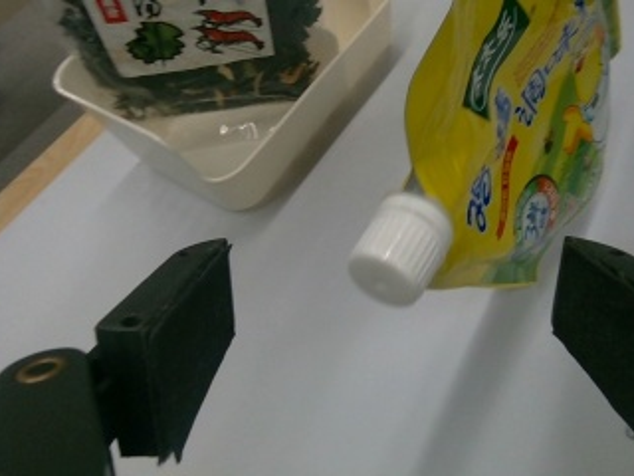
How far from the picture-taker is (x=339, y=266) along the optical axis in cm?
28.4

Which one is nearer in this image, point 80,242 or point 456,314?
point 456,314

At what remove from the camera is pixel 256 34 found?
0.276 meters

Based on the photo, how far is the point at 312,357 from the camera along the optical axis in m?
0.259

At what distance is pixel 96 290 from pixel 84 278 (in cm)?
1.6

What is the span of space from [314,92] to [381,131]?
62 millimetres

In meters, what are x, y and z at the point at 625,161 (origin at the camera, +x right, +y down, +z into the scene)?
(0.205, -0.051, 0.270)

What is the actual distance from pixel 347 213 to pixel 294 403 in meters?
0.129

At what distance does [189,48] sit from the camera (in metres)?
0.276

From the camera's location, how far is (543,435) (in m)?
0.211

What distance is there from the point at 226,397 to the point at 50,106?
5.075 ft

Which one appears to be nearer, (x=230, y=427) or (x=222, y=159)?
(x=230, y=427)

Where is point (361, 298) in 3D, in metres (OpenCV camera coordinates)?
(0.029, 0.038, 0.269)

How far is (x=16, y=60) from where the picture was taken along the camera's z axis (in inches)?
64.32

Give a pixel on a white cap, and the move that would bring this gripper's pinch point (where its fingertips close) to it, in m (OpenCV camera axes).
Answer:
[401, 246], offset (0.002, -0.005, -0.015)

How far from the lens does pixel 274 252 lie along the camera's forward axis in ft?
0.984

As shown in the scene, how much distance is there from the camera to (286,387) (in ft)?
0.833

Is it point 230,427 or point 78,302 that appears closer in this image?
point 230,427
